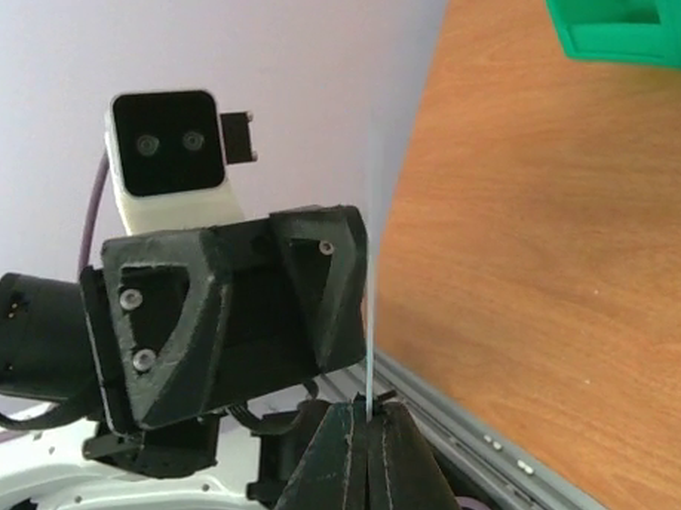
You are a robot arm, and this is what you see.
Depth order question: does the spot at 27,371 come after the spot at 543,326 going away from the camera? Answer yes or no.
no

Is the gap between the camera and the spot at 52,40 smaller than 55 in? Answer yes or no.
yes

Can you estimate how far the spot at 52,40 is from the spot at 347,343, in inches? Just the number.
24.4

